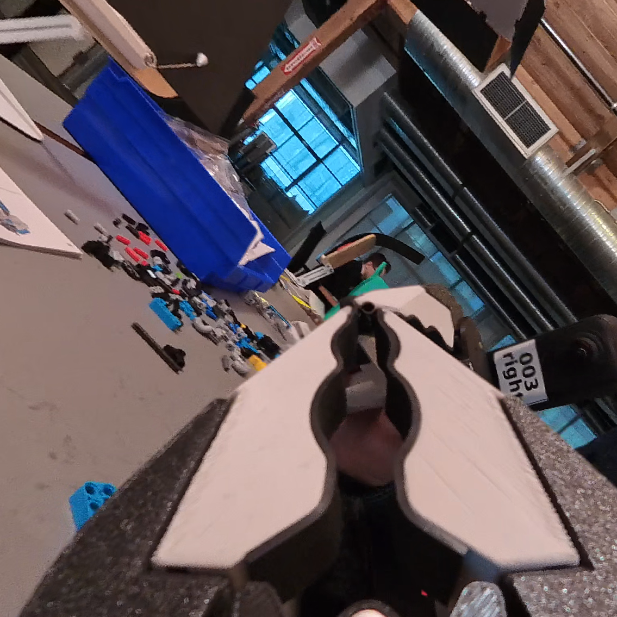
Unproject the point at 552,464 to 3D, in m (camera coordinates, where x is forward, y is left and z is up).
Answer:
(0.071, -0.044, -0.028)

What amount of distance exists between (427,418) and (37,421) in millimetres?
185

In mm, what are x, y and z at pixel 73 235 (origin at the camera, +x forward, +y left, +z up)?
(394, 183, 53)

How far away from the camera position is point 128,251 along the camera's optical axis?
0.464 meters

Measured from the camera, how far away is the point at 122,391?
27.3 centimetres

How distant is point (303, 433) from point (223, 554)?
0.027 metres

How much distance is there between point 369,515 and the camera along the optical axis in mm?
353

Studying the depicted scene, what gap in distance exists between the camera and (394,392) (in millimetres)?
100

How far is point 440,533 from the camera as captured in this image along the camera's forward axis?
0.062 meters

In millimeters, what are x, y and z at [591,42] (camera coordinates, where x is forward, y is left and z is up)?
(3190, -2119, 1946)

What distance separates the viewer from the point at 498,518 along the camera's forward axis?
62 mm

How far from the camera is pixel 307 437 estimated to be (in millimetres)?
83

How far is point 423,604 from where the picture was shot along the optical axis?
0.302 metres

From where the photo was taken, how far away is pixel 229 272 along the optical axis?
22.83 inches
